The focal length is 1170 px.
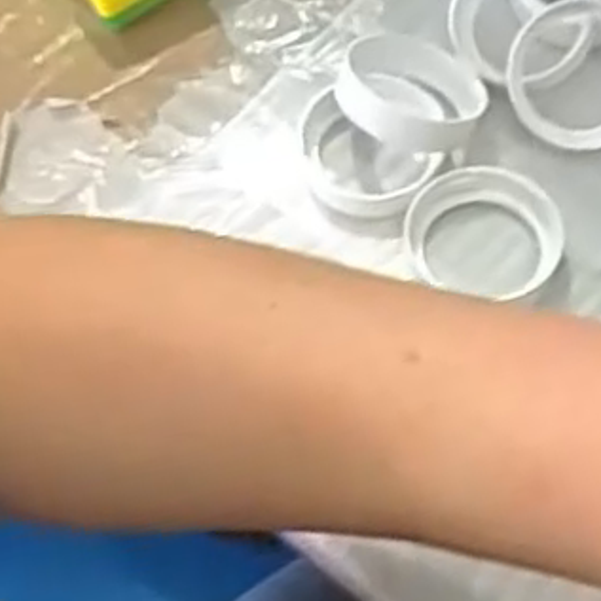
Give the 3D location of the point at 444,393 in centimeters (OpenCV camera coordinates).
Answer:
(3.0, 1.9, 24.5)

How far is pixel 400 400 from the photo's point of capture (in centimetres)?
24.6

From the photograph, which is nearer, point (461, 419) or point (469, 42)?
point (461, 419)

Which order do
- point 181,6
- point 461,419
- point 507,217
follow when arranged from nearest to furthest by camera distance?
1. point 461,419
2. point 507,217
3. point 181,6

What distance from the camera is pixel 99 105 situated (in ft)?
1.48

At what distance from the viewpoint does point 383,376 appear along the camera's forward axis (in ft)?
0.82

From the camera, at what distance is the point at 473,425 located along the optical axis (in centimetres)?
24.0

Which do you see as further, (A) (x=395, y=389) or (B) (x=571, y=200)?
(B) (x=571, y=200)

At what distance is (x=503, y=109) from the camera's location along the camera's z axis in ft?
1.40

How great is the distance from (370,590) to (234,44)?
0.706 ft

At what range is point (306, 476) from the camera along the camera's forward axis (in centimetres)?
25.4

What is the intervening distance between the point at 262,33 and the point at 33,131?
9.5 cm

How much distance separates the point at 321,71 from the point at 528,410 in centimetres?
23.9

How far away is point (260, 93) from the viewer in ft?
1.47

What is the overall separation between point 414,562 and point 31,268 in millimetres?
153

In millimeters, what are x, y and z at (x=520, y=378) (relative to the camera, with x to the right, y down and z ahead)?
(46, 16, 243)

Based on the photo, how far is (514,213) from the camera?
0.40 metres

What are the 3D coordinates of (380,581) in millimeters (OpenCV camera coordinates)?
(25, 86, 367)

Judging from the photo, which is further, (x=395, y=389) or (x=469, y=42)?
(x=469, y=42)

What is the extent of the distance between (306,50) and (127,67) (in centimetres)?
7.0

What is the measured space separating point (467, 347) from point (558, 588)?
12.9cm

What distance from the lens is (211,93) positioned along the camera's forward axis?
45.2cm

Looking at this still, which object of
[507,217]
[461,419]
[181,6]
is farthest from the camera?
[181,6]
